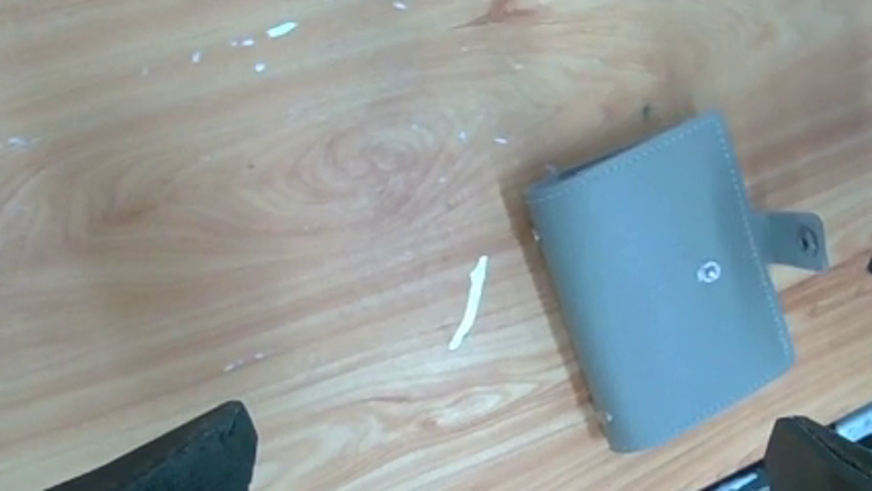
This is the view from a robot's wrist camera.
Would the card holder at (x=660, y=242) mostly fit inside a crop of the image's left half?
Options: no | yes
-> no
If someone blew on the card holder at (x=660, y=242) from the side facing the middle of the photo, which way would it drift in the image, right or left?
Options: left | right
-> right
